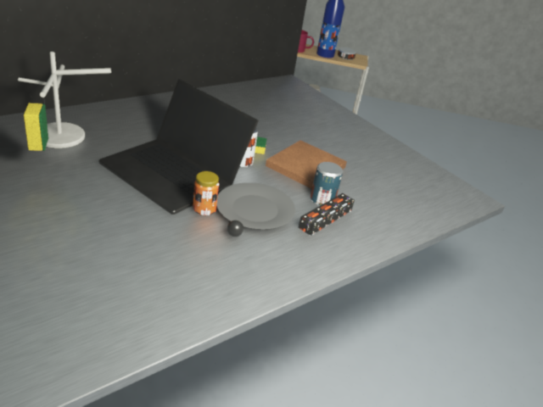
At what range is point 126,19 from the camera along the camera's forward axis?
1.749 m

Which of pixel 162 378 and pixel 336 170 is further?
pixel 162 378

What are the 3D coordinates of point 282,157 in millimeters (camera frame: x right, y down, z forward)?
(36, -145, 1664)

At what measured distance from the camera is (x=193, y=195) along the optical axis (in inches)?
56.88

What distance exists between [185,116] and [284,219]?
0.466 metres

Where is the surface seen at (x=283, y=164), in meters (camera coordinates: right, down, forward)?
(0.038, -0.119, 1.626)

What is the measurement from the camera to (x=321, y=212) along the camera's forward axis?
1.419 m

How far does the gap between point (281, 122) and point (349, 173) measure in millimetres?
373

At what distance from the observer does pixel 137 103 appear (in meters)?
1.877

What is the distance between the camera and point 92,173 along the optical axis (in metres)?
1.483

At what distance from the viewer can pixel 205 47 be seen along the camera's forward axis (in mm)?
1991

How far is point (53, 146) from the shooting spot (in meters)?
1.554

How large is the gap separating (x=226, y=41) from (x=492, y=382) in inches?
70.81

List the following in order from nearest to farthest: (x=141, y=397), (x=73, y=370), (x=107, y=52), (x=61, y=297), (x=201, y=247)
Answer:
(x=73, y=370)
(x=61, y=297)
(x=201, y=247)
(x=107, y=52)
(x=141, y=397)

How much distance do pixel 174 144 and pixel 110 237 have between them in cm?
45.4

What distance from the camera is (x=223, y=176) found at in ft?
5.020
